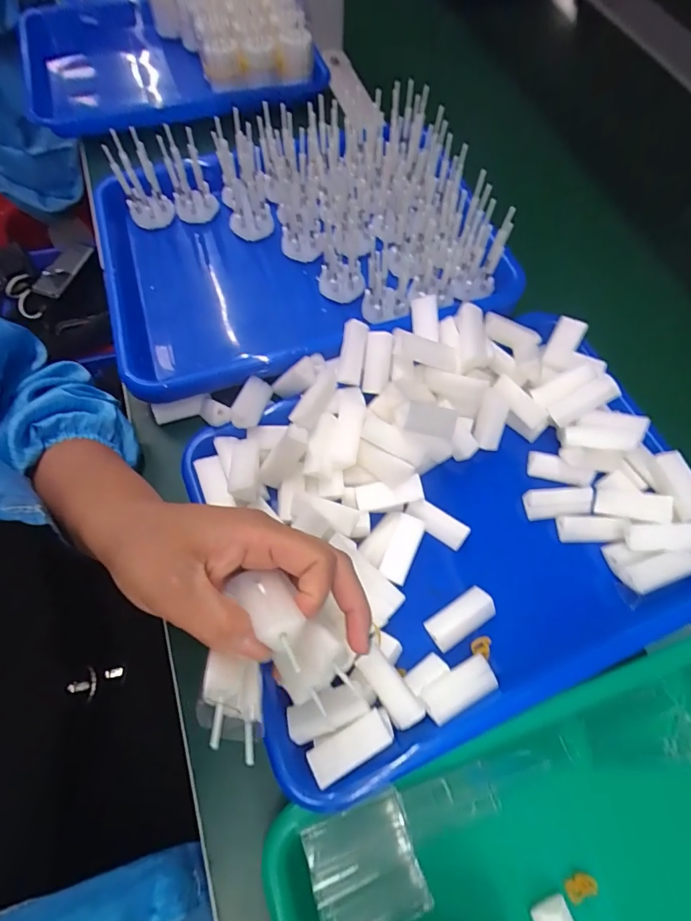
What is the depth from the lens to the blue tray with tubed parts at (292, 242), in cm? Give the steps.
Edges: (106, 293), (513, 209)
Physical span parallel to the image plane ≈ 35.9 cm
Apparent span = √((513 − 106)² + (293 − 209)²) = 416 px
Focal length ≈ 450 px
Distance = focal length × physical span / apparent span = 450 × 35.9 / 416 = 38.8 cm
